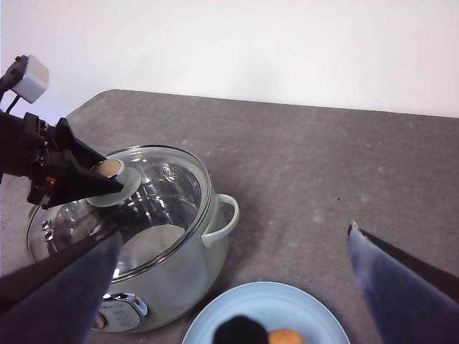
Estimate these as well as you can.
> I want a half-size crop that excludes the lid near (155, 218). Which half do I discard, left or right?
Left
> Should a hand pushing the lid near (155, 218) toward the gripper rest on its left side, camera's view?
Yes
